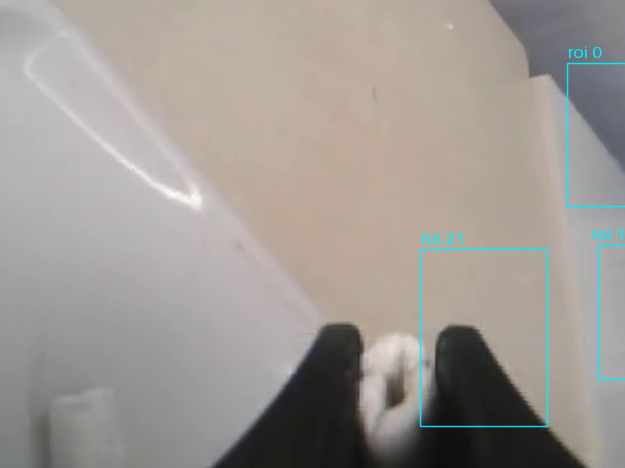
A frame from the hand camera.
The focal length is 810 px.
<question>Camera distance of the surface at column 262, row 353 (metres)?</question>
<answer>0.303 m.</answer>
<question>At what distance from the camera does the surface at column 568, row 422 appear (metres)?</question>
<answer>0.721 m.</answer>
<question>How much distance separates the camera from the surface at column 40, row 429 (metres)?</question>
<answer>0.211 m.</answer>
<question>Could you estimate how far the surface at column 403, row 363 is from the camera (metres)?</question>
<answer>0.106 m.</answer>
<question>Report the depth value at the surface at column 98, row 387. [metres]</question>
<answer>0.229 m.</answer>
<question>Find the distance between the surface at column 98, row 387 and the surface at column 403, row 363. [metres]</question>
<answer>0.142 m.</answer>
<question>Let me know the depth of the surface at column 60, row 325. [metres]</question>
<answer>0.220 m.</answer>
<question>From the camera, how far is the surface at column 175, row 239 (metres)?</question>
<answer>0.267 m.</answer>
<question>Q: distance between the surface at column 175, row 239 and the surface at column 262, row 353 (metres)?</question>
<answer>0.060 m.</answer>
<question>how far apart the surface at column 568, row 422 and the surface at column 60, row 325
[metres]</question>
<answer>0.597 m.</answer>
